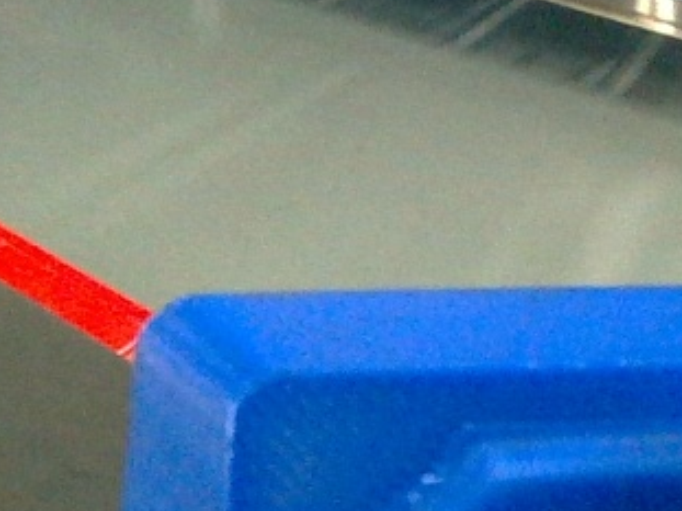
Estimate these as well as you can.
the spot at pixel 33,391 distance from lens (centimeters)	47.2
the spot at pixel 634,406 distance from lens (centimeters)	7.0
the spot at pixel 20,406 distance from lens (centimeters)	46.2
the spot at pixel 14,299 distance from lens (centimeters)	53.0
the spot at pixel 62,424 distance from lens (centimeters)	45.4
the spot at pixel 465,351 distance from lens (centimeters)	7.2
